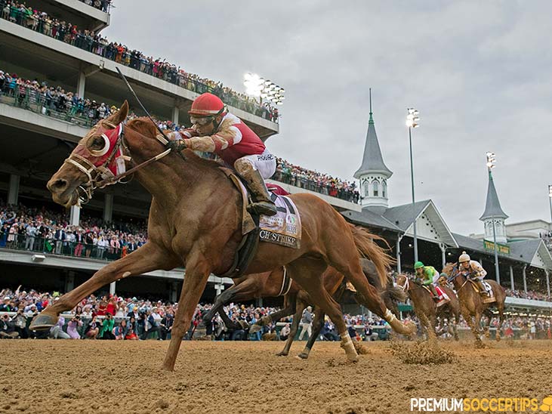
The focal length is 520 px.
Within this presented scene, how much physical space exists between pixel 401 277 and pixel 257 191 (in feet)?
33.3

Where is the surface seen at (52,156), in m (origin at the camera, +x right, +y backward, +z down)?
(-11.56, -26.99, -2.64)

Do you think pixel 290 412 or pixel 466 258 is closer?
pixel 290 412

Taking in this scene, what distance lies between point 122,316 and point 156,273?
328 inches

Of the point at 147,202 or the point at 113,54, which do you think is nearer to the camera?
the point at 113,54

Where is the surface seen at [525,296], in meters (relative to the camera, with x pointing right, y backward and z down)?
(25.20, -51.90, 9.02)

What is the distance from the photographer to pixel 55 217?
979 inches

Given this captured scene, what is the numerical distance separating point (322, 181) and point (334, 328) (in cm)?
1371

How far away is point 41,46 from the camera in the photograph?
24.1m

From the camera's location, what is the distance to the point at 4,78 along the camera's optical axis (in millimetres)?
21517

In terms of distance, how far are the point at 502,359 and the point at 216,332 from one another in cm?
1176

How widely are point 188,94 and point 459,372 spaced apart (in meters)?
27.1

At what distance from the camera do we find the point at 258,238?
6.00 m

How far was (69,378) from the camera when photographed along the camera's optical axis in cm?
478

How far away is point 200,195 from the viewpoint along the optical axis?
18.7ft

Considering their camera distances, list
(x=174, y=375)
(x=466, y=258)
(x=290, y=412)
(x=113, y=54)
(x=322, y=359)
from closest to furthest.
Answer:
(x=290, y=412) < (x=174, y=375) < (x=322, y=359) < (x=466, y=258) < (x=113, y=54)

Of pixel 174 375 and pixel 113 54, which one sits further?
pixel 113 54

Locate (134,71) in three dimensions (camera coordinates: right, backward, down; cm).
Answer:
(-747, -2754, -717)

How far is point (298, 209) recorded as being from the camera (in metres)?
6.77

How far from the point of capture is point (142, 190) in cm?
3127

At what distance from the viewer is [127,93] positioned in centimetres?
3103

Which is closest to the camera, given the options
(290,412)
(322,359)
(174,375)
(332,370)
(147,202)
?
(290,412)

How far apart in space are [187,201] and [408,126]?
90.3 ft
